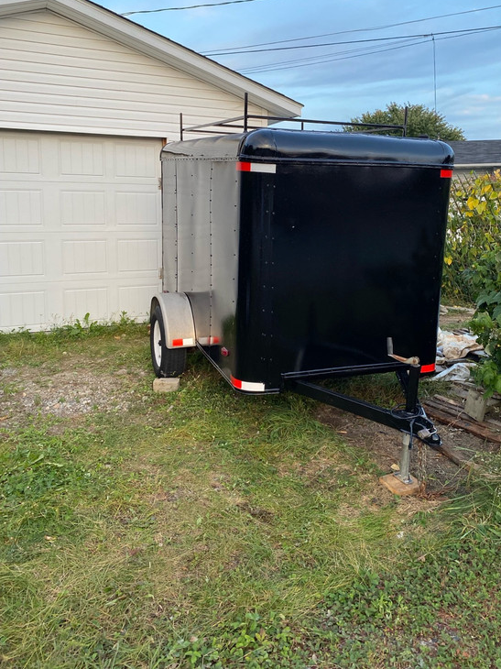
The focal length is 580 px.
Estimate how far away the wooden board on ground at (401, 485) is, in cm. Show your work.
Opposite edges: (379, 483), (419, 487)
Real size ≈ 25.1 cm
Size in the image = √((419 - 379)² + (487 - 483)²) = 40 px
Depth = focal length · real size / size in the image = 580 · 25.1 / 40 = 363.9 cm
